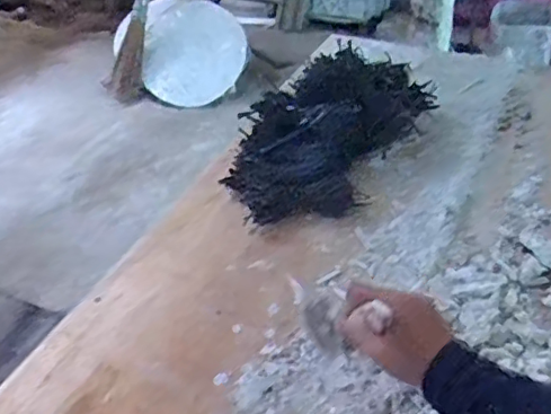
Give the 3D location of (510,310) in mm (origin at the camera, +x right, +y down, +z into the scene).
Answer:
(271, 119, 730)

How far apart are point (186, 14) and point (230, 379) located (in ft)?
7.655

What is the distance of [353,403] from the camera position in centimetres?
65.0

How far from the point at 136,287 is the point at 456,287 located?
0.390m

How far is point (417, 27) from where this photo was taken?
2410mm

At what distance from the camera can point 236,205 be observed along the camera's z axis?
35.98 inches

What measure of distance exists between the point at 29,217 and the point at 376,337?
6.540 ft

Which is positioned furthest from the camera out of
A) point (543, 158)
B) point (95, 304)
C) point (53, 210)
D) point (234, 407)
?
point (53, 210)

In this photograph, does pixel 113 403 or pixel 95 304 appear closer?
pixel 113 403

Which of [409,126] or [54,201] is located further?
[54,201]

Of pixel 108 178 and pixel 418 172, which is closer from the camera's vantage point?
pixel 418 172

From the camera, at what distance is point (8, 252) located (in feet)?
6.913

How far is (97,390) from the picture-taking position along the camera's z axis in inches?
27.59

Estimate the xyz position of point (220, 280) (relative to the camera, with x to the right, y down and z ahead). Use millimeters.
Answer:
(-71, 94, 820)

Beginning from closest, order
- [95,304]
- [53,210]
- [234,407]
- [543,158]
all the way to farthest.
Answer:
[234,407]
[95,304]
[543,158]
[53,210]

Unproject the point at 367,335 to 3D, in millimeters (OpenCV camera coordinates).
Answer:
(77, 107, 533)

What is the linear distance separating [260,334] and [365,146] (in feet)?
1.311

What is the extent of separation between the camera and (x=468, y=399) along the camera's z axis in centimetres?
49.6

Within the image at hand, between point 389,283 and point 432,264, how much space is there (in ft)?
0.201

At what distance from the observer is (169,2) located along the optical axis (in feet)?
9.117

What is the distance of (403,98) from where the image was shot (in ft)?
3.330

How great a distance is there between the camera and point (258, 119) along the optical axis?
3.287 feet

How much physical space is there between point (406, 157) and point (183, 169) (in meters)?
1.366
